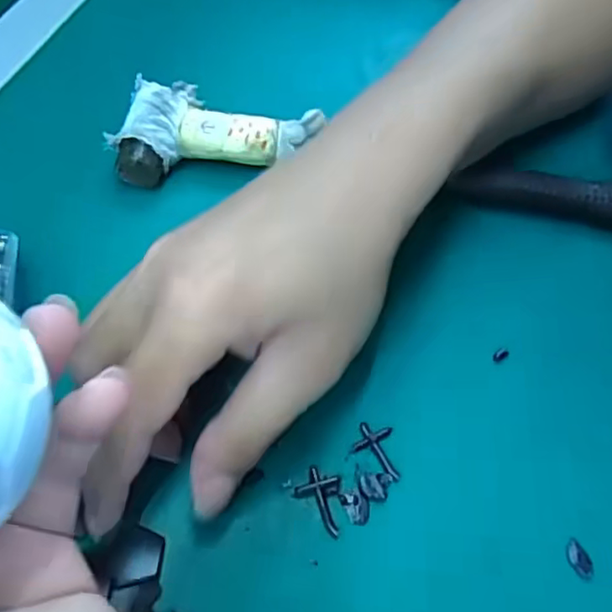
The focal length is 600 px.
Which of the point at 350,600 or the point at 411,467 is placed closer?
the point at 350,600

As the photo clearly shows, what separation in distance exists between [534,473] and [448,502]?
0.126 ft

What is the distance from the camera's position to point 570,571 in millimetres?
223

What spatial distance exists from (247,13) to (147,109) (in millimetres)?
210

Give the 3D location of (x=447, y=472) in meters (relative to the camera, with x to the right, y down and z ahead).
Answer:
(0.054, 0.063, 0.239)

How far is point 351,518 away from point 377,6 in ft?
1.22

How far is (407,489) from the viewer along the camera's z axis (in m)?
0.23

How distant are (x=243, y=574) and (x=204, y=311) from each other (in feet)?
0.32

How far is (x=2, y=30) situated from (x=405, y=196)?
30.1 cm

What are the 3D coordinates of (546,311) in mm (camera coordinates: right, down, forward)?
(108, 2, 281)

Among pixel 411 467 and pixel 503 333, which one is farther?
pixel 503 333

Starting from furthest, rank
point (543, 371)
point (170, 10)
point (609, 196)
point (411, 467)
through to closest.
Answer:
point (170, 10) → point (609, 196) → point (543, 371) → point (411, 467)

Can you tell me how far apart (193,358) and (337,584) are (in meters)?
0.10

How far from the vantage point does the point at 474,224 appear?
11.72 inches

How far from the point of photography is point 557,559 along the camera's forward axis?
225mm

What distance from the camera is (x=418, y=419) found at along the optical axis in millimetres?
250

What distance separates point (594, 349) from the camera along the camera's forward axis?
27.3 cm

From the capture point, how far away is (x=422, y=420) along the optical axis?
0.25 m

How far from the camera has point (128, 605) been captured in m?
0.20

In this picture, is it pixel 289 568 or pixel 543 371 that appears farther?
pixel 543 371

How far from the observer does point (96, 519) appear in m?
0.19

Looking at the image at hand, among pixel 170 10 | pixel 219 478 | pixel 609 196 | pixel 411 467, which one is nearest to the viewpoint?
pixel 219 478

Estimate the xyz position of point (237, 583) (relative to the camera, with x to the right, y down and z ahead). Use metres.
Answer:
(-0.024, 0.094, 0.210)
